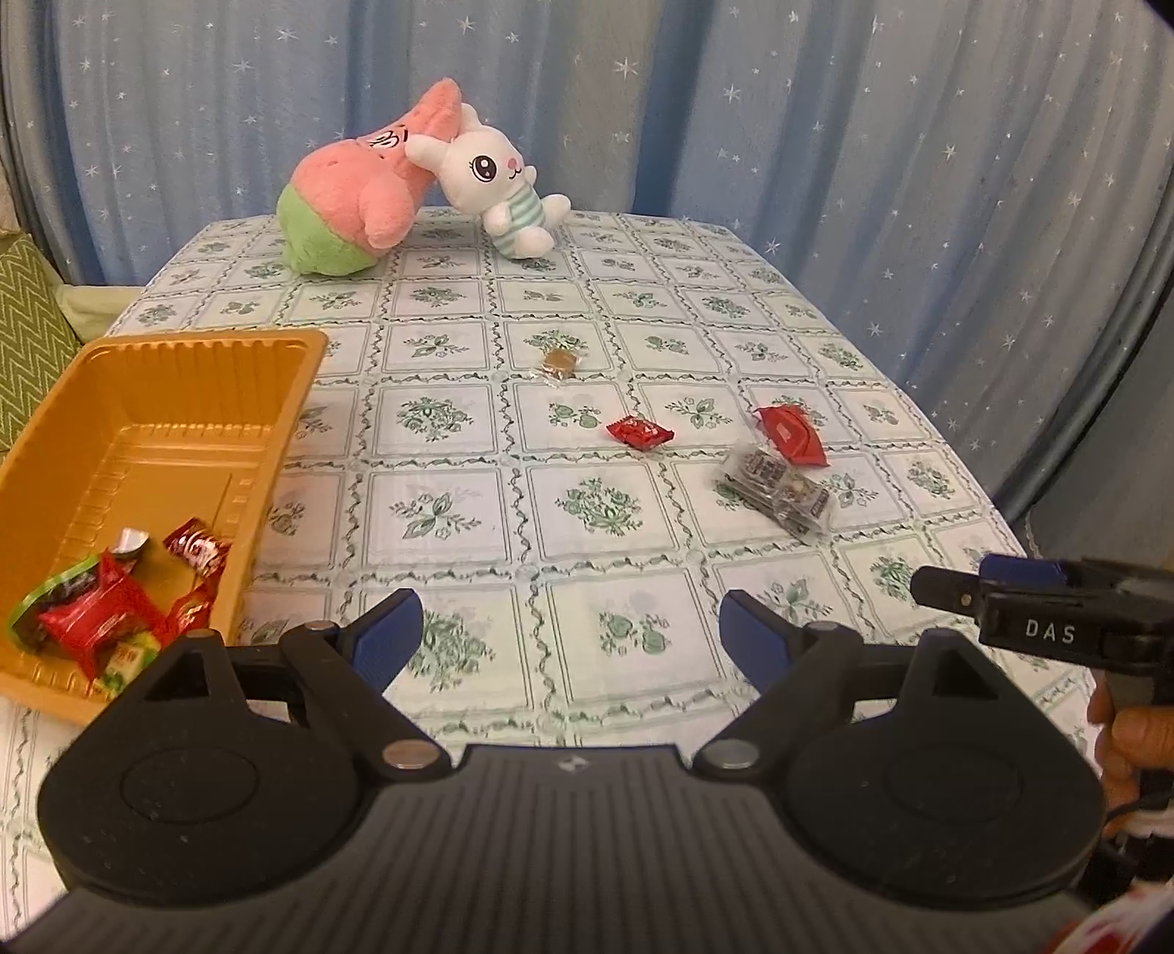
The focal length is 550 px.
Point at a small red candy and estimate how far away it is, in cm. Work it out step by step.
Location: (637, 432)
Edges: (613, 422), (664, 443)
Apparent span = sqrt((664 - 613)**2 + (443 - 422)**2) = 55 px
Physical span ~ 3.9 cm
Depth = focal length * physical span / apparent span = 550 * 3.9 / 55 = 39.0 cm
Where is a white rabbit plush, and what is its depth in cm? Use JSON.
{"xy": [483, 177], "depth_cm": 49.7}
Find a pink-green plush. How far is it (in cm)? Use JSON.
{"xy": [352, 200], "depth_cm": 44.3}
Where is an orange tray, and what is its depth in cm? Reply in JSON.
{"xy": [152, 432], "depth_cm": 32.6}
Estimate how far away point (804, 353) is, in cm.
52.3
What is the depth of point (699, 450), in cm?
39.5
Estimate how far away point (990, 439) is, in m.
1.046
